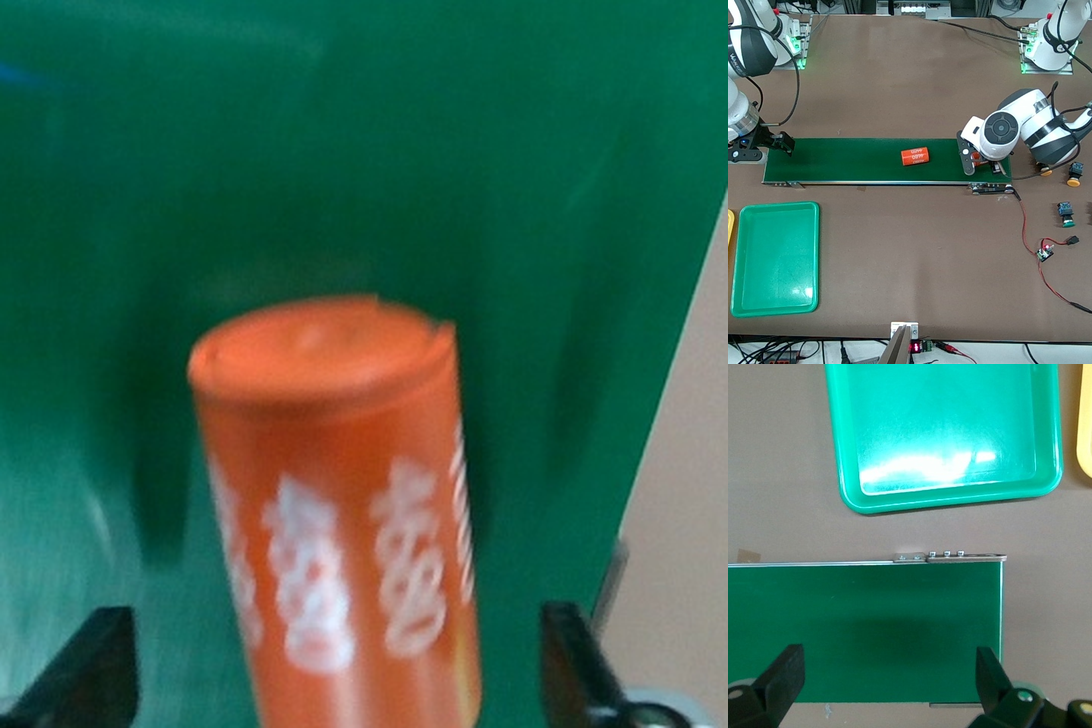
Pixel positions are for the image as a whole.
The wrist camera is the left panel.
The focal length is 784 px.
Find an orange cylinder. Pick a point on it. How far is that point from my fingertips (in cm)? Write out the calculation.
Where the fingertips would meet: at (342, 630), depth ≈ 16.4 cm
Orange cylinder: at (339, 549), depth ≈ 12.4 cm
Forward = object depth − fingertip depth = 12.4 − 16.4 = -4.0 cm
Right of the fingertips ≈ 0.2 cm
Down from the fingertips ≈ -2.8 cm
Distance = √(forward² + right² + down²) = √((-4.0)² + 0.2² + (-2.8)²) = 4.9 cm
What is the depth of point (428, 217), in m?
0.149
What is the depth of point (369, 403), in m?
0.118
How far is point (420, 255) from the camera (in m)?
0.151
